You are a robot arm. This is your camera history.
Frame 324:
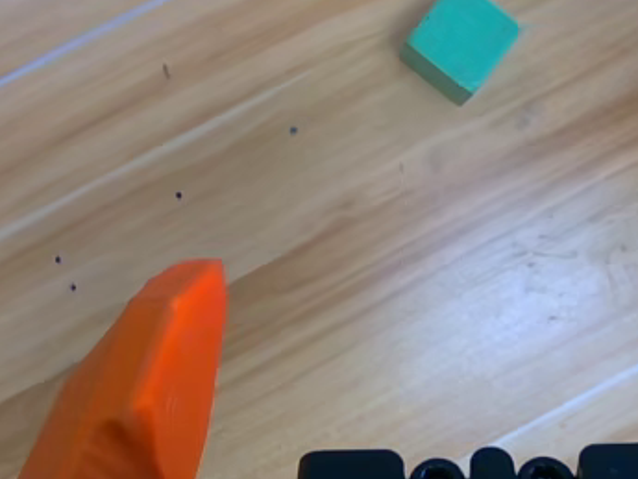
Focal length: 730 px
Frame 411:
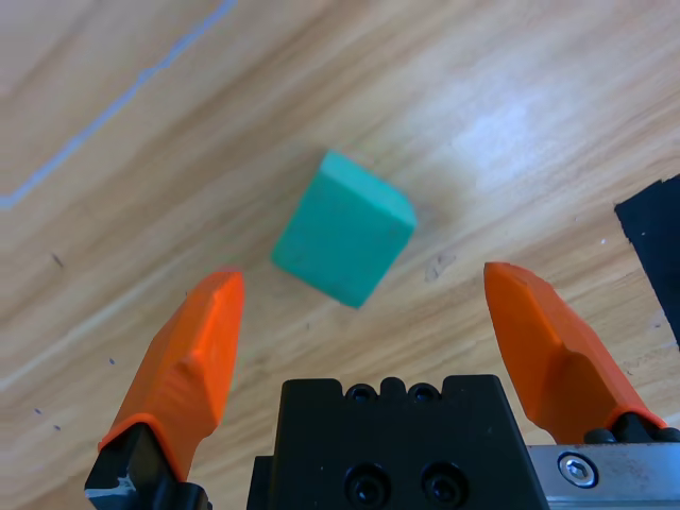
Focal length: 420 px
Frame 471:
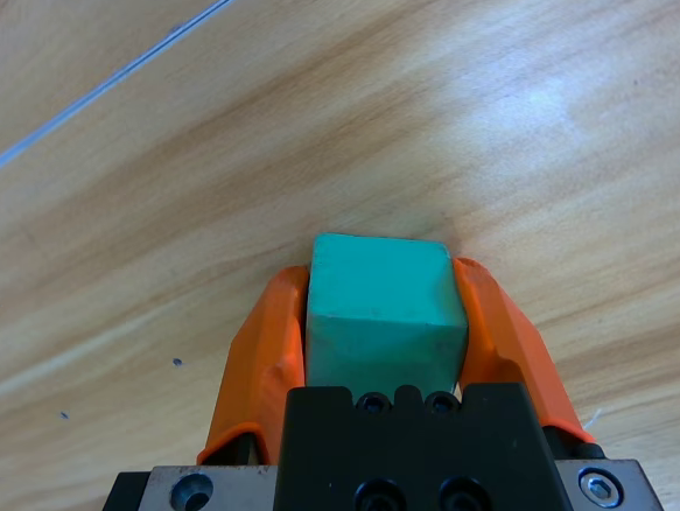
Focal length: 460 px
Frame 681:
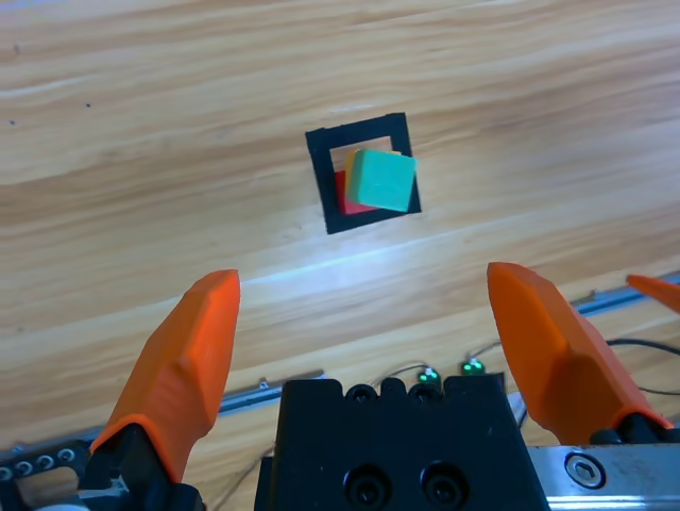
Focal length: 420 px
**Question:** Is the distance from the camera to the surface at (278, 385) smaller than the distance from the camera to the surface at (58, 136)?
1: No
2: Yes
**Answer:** 1

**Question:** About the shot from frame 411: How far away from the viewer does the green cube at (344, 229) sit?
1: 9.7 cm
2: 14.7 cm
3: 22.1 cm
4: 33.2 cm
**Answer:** 2

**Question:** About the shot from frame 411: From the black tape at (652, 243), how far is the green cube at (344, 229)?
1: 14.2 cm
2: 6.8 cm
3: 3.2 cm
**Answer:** 1

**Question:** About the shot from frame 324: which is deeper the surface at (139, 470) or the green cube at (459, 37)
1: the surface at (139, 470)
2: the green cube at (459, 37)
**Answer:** 2

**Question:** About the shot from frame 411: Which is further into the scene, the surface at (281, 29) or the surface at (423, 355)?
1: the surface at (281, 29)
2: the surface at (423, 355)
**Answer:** 2

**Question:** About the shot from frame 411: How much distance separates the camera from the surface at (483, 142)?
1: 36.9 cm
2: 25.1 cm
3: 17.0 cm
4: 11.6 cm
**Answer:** 3

